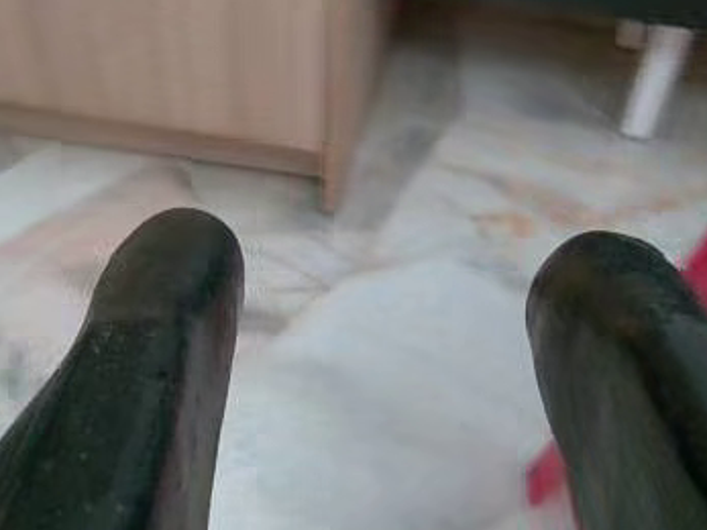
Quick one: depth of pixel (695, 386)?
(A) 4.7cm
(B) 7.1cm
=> (B) 7.1cm
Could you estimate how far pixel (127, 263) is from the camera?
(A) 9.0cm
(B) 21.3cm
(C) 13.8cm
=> (A) 9.0cm
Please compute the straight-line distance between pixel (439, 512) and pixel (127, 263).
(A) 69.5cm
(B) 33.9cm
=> (A) 69.5cm
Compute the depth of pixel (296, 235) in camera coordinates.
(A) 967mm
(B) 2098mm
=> (A) 967mm
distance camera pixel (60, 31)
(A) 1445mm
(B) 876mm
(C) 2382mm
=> (B) 876mm
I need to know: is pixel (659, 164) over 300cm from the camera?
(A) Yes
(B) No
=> (B) No
